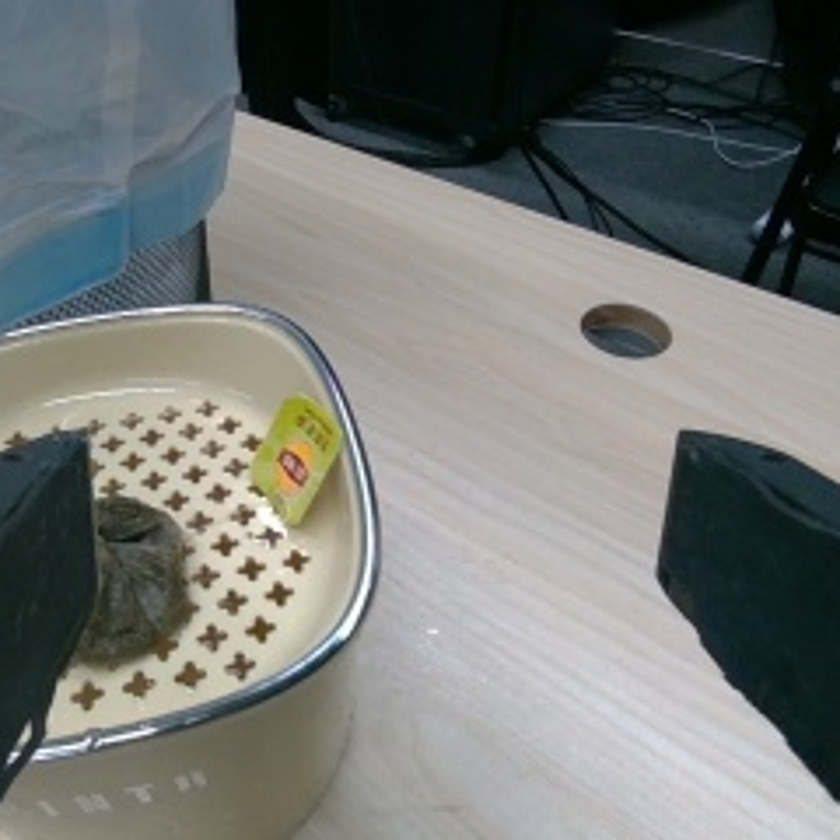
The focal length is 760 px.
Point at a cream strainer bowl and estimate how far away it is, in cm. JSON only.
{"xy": [190, 750], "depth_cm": 16.2}
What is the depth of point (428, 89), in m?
1.829
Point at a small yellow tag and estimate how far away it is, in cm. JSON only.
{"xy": [299, 453], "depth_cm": 21.9}
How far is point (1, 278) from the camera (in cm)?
23.1
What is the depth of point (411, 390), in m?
0.403
